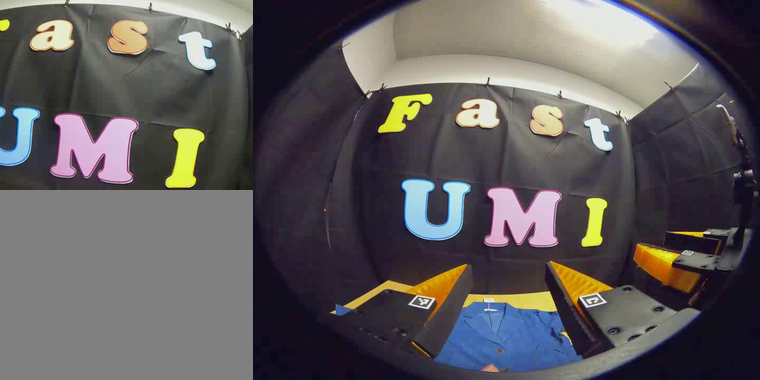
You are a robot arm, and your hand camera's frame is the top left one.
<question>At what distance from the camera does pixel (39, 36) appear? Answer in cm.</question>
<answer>86.7 centimetres.</answer>
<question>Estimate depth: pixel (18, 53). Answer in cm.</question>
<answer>Its depth is about 81.9 centimetres.</answer>
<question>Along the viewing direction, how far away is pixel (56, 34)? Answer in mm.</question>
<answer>I'd say 881 millimetres.</answer>
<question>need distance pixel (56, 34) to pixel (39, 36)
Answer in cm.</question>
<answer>It comes to 9.2 centimetres.</answer>
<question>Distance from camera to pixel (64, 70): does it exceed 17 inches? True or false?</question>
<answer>true</answer>
